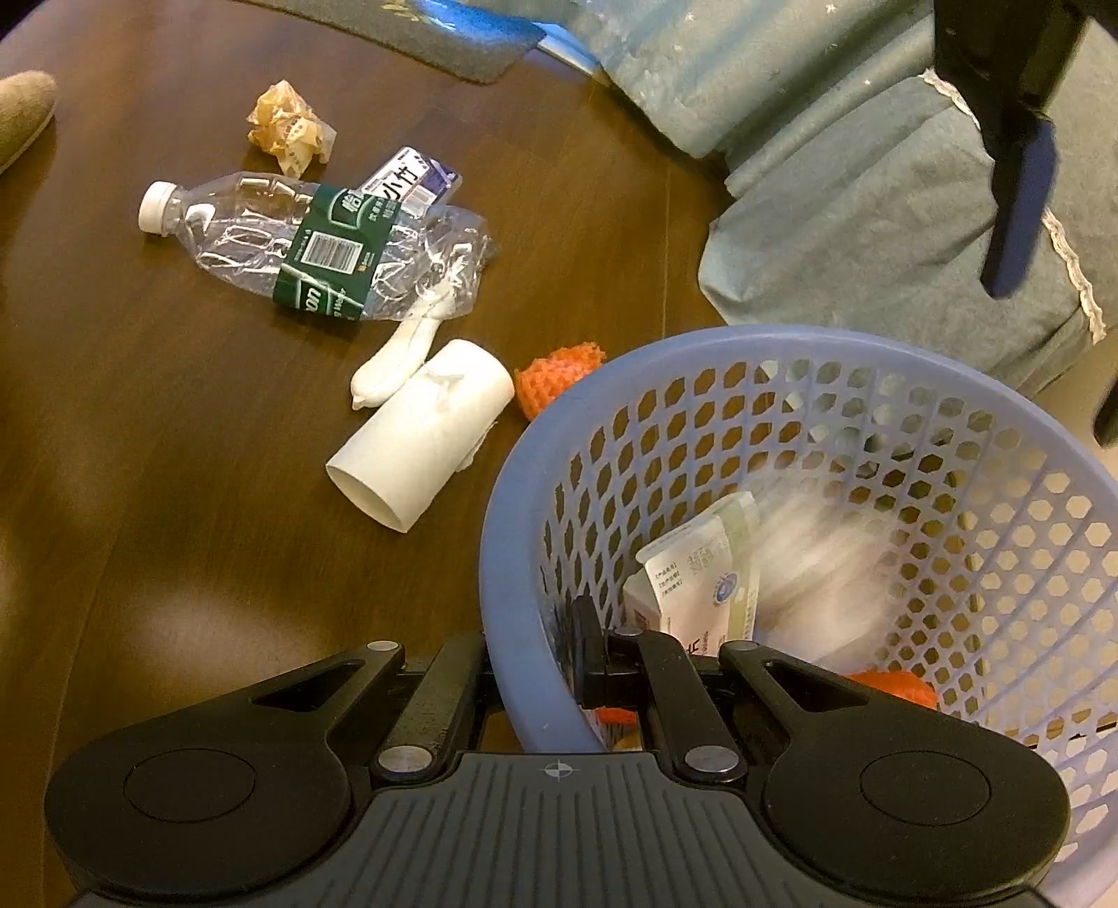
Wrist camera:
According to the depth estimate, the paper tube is 21.0 centimeters from the camera.
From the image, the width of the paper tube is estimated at 4.5 centimeters.
